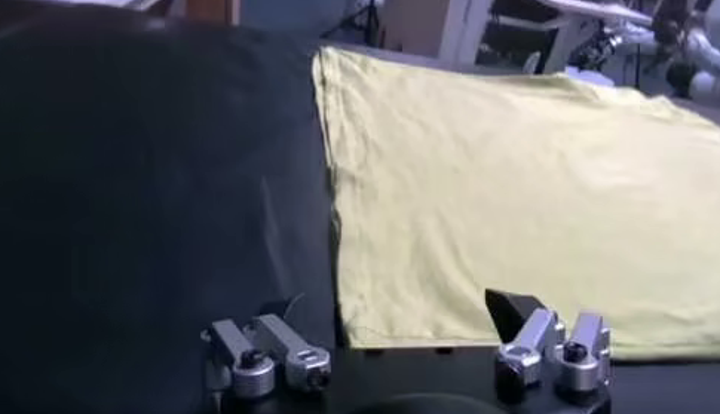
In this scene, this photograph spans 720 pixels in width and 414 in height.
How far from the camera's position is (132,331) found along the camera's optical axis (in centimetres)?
23.9

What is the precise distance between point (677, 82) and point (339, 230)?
7.549 feet

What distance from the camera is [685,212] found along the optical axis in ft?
1.403

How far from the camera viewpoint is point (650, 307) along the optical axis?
31.5 centimetres

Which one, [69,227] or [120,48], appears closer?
[69,227]

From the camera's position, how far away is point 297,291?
0.279 meters

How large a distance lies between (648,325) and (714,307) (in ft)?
0.226

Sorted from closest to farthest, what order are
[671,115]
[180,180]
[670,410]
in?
[670,410]
[180,180]
[671,115]

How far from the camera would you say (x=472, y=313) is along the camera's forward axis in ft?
0.934

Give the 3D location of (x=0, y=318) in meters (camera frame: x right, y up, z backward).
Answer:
(-0.167, -0.051, -0.233)

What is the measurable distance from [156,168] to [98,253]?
0.097 meters

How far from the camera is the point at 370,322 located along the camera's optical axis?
26.7cm

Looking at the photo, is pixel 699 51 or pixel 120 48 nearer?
pixel 120 48

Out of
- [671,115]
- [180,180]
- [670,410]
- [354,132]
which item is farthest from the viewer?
[671,115]

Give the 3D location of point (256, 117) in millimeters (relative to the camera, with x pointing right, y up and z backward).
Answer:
(-96, 82, -451)

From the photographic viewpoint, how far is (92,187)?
0.327 meters

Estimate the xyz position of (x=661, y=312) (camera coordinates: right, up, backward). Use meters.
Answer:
(0.197, -0.069, -0.312)

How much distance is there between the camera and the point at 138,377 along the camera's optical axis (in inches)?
8.62

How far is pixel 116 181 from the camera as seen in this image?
0.338 meters

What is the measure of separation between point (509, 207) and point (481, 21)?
1.057 metres

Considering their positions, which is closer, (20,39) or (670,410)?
(670,410)

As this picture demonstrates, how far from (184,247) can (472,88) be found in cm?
43.3

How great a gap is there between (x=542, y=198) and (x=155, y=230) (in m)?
0.300
